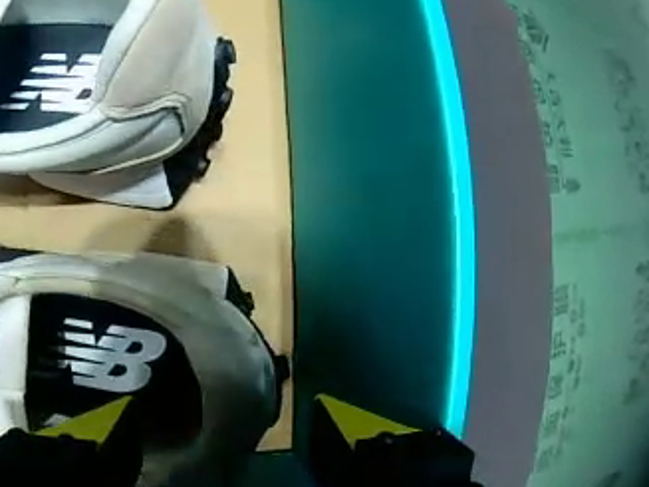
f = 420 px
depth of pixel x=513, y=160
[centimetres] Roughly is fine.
31 centimetres.
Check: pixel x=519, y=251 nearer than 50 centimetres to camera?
Yep.
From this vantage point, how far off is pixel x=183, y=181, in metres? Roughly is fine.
0.19 metres.
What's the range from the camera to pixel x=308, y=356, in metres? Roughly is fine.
0.21 metres.
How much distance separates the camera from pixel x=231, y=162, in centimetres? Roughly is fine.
22 centimetres.
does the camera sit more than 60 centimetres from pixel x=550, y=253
Nope.
